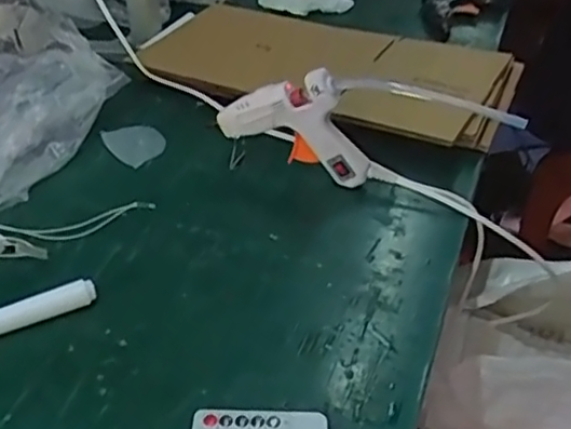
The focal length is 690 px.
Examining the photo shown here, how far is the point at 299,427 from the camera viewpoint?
431mm

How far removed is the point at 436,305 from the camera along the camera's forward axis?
1.732ft

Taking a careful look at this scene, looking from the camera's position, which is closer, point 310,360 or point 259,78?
point 310,360

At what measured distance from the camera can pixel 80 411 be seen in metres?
0.450

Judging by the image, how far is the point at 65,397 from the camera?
46.0cm

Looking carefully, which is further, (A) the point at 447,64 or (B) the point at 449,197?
(A) the point at 447,64

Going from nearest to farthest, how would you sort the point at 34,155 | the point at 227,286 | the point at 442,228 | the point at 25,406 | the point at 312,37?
1. the point at 25,406
2. the point at 227,286
3. the point at 442,228
4. the point at 34,155
5. the point at 312,37

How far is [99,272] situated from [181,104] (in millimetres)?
280

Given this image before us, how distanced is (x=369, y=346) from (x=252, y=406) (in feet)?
0.326

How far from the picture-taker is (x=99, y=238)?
59.5cm

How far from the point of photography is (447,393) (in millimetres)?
697

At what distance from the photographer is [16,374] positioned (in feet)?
1.558

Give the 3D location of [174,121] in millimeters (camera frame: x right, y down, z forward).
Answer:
(-121, -101, 753)

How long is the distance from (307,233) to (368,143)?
179 mm

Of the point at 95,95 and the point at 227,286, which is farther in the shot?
the point at 95,95

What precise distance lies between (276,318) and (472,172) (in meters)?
0.302

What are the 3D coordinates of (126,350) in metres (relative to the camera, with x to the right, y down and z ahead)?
(-0.113, 0.097, 0.491)

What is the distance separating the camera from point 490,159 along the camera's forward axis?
1.644 metres

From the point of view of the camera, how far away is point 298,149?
650 mm

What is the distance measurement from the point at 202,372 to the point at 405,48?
58.6 cm

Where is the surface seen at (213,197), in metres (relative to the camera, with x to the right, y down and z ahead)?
(-0.067, -0.016, 0.644)

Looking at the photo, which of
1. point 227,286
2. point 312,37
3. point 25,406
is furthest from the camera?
point 312,37

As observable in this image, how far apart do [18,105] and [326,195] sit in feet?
1.082
